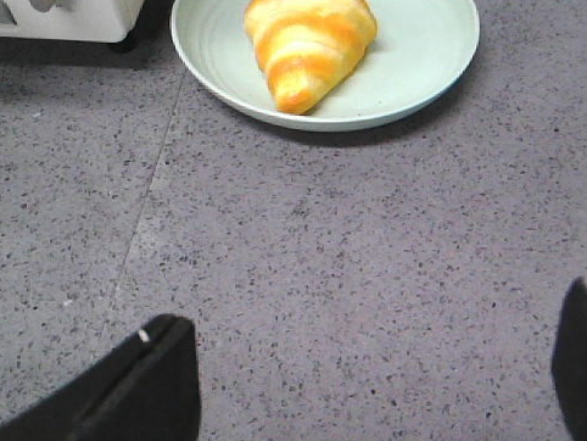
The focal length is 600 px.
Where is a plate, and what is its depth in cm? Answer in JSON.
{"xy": [425, 11], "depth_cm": 42.3}
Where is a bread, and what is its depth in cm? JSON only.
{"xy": [311, 26], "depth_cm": 35.7}
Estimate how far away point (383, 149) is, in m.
0.357
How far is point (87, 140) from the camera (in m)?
0.352
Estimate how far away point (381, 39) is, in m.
0.411
